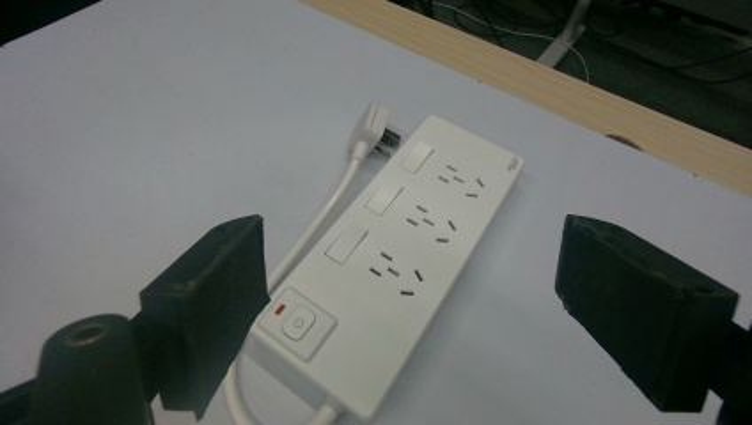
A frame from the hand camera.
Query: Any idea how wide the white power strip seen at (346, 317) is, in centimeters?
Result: 8.2 centimeters.
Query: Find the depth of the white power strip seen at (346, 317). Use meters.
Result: 0.220 meters.
